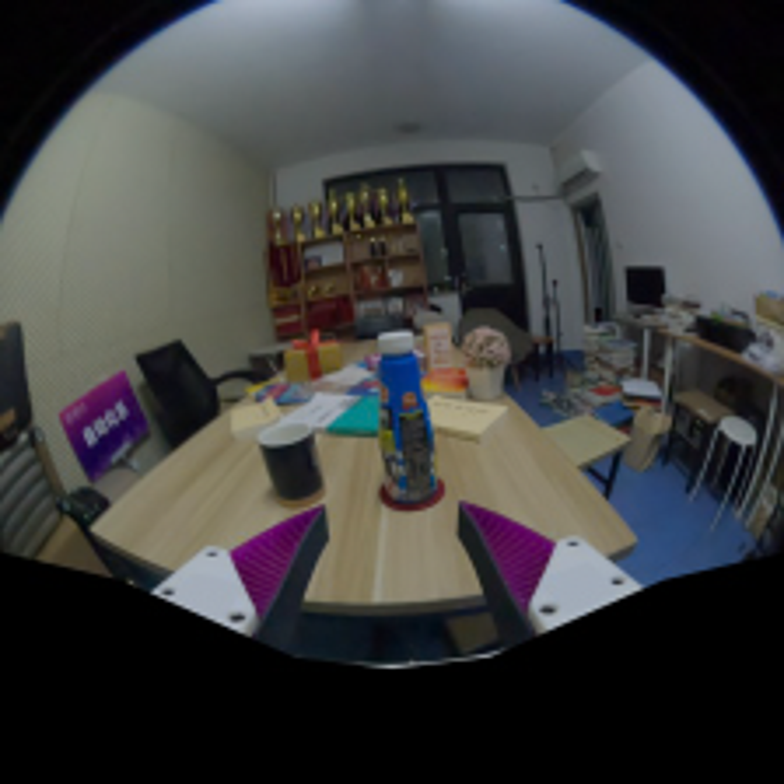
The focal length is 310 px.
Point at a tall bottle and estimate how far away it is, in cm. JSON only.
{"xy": [407, 414], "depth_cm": 34.4}
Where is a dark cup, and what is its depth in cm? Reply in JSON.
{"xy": [292, 460], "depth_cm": 37.4}
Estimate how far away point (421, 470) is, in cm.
36.3
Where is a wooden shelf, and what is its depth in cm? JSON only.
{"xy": [358, 253], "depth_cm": 327.2}
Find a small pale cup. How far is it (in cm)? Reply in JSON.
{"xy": [246, 407], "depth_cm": 81.5}
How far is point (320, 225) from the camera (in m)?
3.194
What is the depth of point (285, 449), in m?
0.365
